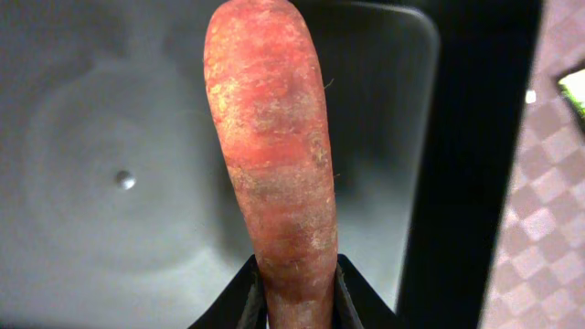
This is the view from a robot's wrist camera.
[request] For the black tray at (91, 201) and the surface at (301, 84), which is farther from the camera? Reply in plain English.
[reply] Between the surface at (301, 84) and the black tray at (91, 201), the one that lies farther from the camera is the black tray at (91, 201).
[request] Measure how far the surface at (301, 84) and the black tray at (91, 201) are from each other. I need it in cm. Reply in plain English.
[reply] The real-world distance between the surface at (301, 84) and the black tray at (91, 201) is approximately 11.1 centimeters.
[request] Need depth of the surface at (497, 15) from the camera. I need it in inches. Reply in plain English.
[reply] From the viewpoint of this photo, the surface at (497, 15) is 3.7 inches away.
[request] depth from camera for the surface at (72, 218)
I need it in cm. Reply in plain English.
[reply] The surface at (72, 218) has a depth from the camera of 12.7 centimeters.
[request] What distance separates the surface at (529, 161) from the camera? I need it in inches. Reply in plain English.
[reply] From the viewpoint of this photo, the surface at (529, 161) is 4.9 inches away.
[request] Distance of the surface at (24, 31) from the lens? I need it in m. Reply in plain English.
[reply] The surface at (24, 31) appears at a camera distance of 0.117 meters.
